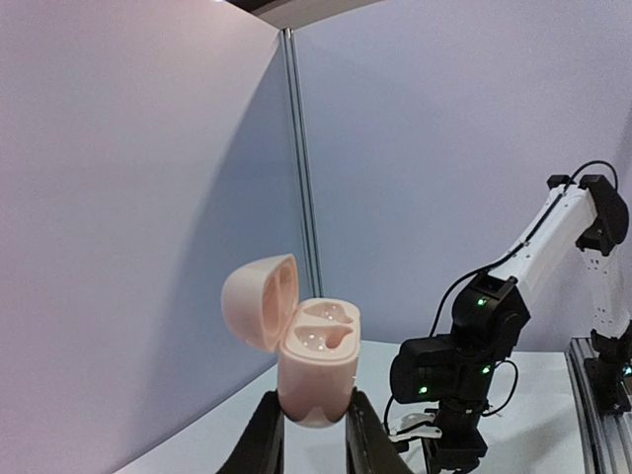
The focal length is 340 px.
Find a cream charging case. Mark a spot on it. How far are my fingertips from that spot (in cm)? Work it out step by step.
Where the fingertips would meet: at (314, 407), depth: about 9.3 cm
Cream charging case: at (314, 333), depth: about 9.0 cm
Forward = object depth - fingertip depth = 9.0 - 9.3 = -0.3 cm
Right of the fingertips: about 0.0 cm
Down from the fingertips: about -2.5 cm
Distance = sqrt(forward^2 + right^2 + down^2) = sqrt((-0.3)^2 + 0.0^2 + (-2.5)^2) = 2.5 cm
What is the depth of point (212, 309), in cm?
67.2
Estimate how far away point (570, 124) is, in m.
0.594
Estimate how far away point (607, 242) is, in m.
0.344
